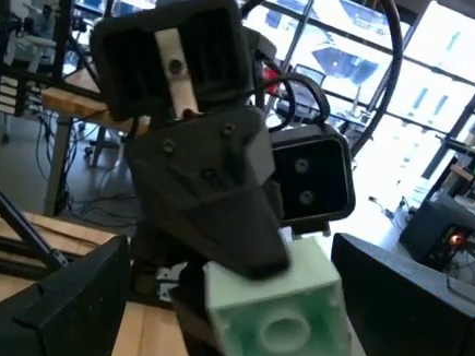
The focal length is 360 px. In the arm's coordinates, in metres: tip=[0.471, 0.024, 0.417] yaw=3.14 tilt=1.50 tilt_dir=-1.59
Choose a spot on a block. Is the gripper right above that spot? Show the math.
Block: pixel (280, 311)
Spot straight below the gripper: (240, 255)
Error right in the picture: about 0.006 m
Error up in the picture: about -0.027 m
Picture right, in the arm's axes = (cos(yaw), sin(yaw)) = (cos(3.14), sin(3.14)) = (-1.000, 0.002)
Picture up, in the arm's axes = (-sin(yaw), cos(yaw)) = (-0.002, -1.000)
Move = error right * picture right + error up * picture up = 0.006 * (-1.000, 0.002) + (-0.027) * (-0.002, -1.000) = (-0.006, 0.027) m
Goal = tip + move = (0.471, 0.024) + (-0.006, 0.027) = (0.465, 0.051) m
Distance to move = sqrt((-0.006)^2 + 0.027^2) = 0.028 m
Lined up (within 0.02 m)? 0.028 >= 0.02, so no
